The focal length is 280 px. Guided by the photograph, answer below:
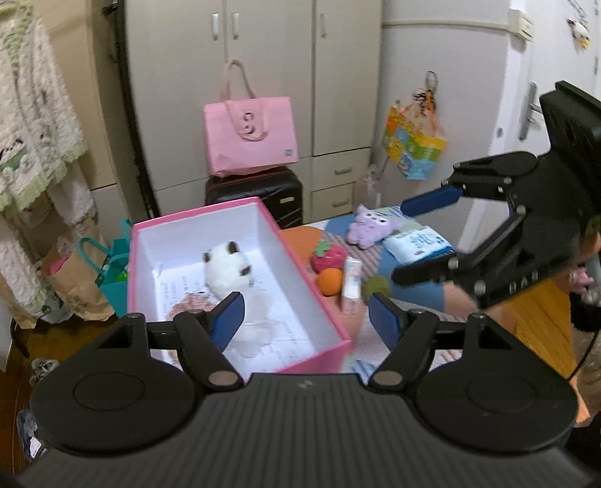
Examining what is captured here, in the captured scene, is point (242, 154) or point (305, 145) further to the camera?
point (305, 145)

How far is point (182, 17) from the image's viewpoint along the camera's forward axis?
66.7cm

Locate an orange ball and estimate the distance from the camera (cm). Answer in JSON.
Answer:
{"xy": [331, 282], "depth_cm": 40.5}

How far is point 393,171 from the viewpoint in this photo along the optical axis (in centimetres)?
126.7

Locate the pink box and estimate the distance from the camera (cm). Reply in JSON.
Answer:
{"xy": [289, 281], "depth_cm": 36.8}

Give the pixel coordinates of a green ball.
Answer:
(378, 285)

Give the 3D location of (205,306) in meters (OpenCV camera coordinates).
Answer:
(-0.130, 0.100, 0.347)

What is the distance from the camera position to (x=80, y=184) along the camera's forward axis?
0.85 meters

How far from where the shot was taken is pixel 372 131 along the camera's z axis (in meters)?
1.30

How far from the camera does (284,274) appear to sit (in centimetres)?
38.8

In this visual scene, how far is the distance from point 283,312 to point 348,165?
1090 millimetres

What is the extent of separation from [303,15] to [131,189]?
104.1cm

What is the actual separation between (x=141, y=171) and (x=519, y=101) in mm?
1473

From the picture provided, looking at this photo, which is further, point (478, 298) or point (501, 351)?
point (478, 298)

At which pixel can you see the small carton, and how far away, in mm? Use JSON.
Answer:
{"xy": [351, 280], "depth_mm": 393}

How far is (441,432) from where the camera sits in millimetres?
40

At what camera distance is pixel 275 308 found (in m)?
0.40

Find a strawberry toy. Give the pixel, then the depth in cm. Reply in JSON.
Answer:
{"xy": [329, 255], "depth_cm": 44.6}

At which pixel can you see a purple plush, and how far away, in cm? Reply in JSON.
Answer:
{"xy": [370, 227], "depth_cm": 51.3}

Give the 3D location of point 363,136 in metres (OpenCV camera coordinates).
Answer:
(0.293, -0.464, 1.291)

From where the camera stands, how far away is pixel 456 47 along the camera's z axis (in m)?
0.71

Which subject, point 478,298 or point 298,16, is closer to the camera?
point 478,298

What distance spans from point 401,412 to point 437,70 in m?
1.12
